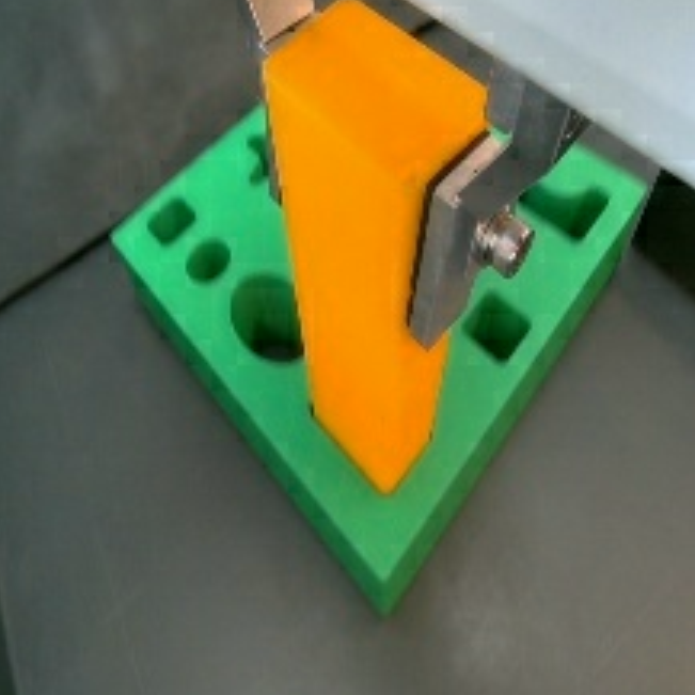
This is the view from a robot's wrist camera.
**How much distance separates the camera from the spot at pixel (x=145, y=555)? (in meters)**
Approx. 0.267 m

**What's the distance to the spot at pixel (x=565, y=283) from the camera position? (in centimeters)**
Approx. 26.7 cm

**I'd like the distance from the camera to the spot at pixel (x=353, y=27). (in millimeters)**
Approx. 129 mm

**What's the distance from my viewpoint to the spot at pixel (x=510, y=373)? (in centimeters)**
Approx. 24.6 cm

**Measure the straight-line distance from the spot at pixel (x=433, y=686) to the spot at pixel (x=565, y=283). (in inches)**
Approx. 6.5 in

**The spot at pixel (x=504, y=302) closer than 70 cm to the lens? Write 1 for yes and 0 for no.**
1

